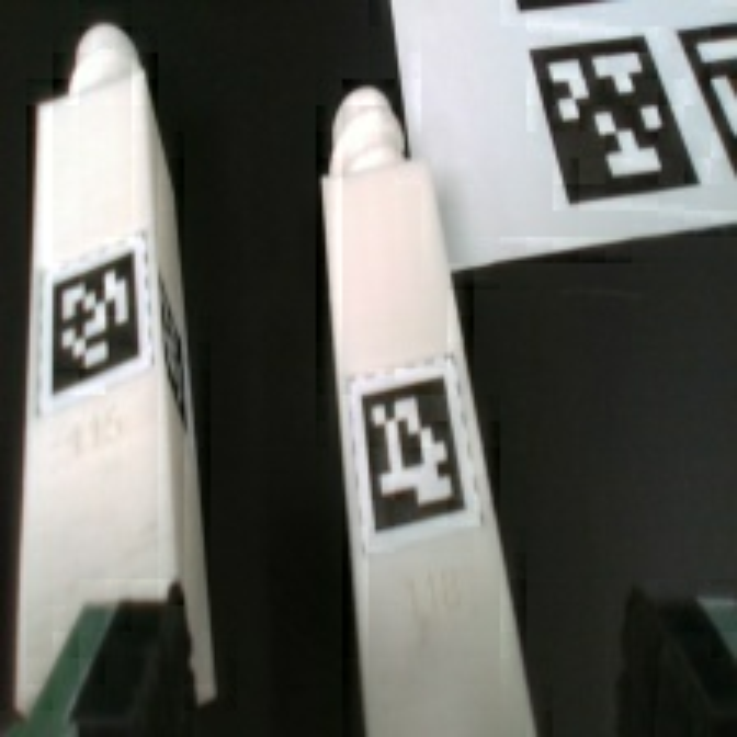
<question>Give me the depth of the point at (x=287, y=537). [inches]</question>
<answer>about 5.5 inches</answer>
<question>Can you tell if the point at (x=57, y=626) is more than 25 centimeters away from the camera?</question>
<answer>no</answer>
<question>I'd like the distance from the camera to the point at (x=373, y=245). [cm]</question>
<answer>about 13.3 centimeters</answer>
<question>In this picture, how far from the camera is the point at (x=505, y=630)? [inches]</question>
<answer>about 3.9 inches</answer>
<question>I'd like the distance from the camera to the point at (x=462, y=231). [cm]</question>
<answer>about 17.4 centimeters</answer>
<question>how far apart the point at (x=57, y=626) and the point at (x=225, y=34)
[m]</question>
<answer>about 0.150 meters</answer>
